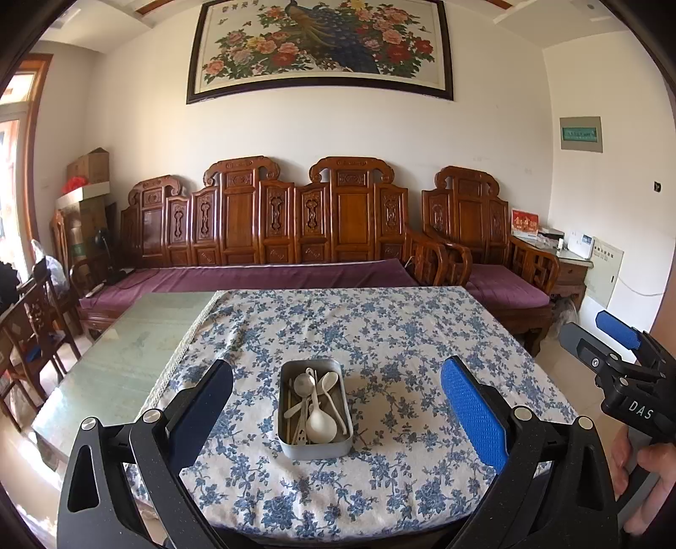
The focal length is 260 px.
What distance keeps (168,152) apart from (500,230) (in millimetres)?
2431

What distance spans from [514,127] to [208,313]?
7.492 feet

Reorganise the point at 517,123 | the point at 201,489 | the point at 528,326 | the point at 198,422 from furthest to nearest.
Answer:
the point at 517,123, the point at 528,326, the point at 201,489, the point at 198,422

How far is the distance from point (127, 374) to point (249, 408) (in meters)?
0.376

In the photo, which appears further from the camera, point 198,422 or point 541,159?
point 541,159

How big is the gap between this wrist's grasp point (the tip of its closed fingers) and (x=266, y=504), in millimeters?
346

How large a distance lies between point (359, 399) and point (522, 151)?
2106mm

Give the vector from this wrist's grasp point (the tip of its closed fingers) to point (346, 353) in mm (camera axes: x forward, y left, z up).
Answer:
(505, -23, -130)

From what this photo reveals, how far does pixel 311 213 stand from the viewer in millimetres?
1527

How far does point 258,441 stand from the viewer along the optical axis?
0.388 m

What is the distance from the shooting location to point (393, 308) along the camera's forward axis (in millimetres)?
840

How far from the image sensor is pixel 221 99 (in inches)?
49.42

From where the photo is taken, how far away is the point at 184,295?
904 millimetres

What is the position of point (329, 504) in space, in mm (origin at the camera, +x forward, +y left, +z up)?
(288, 12, -324)

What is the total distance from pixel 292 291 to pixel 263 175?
92.5cm

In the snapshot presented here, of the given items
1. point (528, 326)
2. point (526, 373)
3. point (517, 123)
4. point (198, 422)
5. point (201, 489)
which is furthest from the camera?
point (517, 123)

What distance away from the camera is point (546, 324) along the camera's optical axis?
3.803 ft

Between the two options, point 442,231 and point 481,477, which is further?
point 442,231

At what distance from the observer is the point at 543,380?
1.582 ft

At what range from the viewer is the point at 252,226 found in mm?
1525

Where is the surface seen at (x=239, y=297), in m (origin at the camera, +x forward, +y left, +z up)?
(0.898, 0.356, -0.035)

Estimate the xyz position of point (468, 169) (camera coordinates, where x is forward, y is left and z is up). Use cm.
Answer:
(147.6, -88.9, 80.6)

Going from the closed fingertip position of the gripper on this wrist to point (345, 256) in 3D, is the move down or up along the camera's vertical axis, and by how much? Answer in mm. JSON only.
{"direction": "up", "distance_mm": 221}

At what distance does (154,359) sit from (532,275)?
6.231 feet

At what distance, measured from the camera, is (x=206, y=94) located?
1.214 m

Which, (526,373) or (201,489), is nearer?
(201,489)

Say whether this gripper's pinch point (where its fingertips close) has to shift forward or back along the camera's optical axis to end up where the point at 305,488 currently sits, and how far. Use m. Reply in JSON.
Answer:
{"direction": "forward", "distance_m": 0.181}
